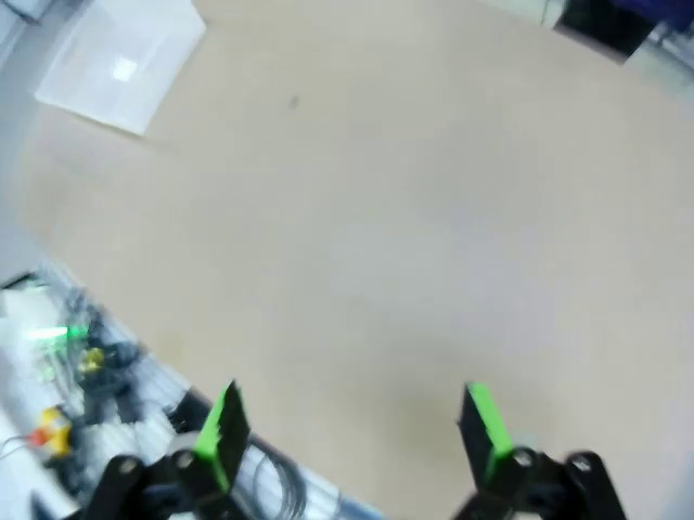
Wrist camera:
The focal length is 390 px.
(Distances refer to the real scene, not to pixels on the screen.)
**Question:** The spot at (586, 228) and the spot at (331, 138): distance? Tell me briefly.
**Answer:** Looks like 0.286 m.

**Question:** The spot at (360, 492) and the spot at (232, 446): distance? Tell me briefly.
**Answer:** Looks like 0.305 m.

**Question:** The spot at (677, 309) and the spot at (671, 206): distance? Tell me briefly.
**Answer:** Looks like 0.111 m.

